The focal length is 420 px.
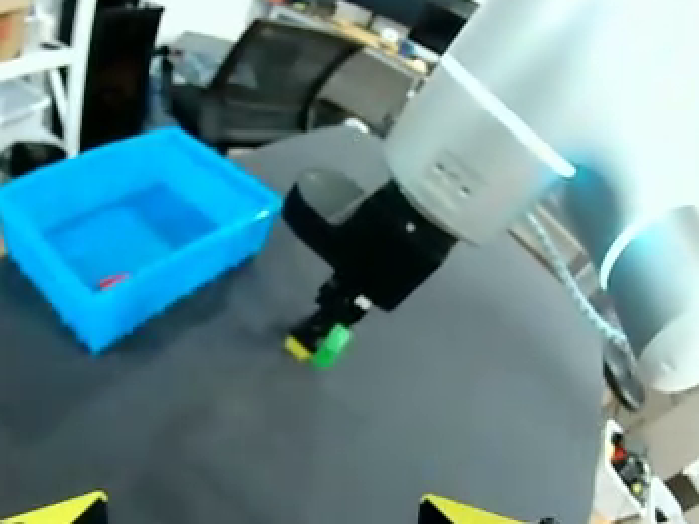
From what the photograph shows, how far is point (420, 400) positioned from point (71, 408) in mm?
321

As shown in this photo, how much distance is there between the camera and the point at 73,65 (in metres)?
1.117

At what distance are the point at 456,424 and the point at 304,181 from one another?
0.937 feet

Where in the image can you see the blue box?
(205, 264)

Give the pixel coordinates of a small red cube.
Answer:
(111, 280)

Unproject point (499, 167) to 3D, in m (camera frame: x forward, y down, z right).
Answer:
(0.209, -0.051, 0.079)

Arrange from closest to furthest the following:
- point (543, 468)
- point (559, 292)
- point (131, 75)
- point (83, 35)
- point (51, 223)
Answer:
point (51, 223)
point (543, 468)
point (559, 292)
point (83, 35)
point (131, 75)

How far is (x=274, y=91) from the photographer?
1340 millimetres

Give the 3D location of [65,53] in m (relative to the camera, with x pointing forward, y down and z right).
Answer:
(1.060, -0.760, -0.871)

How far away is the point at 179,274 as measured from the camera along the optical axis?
32.8cm

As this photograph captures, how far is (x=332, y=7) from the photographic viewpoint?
2600mm

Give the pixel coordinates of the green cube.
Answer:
[334, 342]

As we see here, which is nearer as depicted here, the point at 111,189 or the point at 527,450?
the point at 111,189

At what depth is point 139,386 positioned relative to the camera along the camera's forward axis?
281mm

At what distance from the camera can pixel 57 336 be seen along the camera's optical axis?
0.276 meters

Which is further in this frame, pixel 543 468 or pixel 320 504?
pixel 543 468

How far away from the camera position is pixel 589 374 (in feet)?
2.100

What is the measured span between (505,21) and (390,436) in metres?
0.333

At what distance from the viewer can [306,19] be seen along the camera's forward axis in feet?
7.583

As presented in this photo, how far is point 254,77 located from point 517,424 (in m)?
1.210
